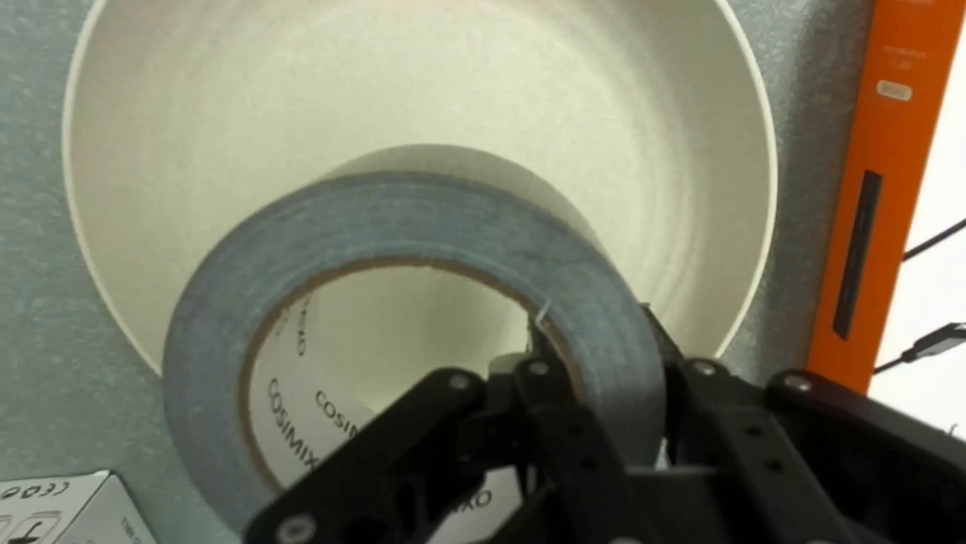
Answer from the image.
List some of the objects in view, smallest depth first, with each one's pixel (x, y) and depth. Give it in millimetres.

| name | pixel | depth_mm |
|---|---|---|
| orange and white box | [890, 324] | 196 |
| small white box | [96, 508] | 286 |

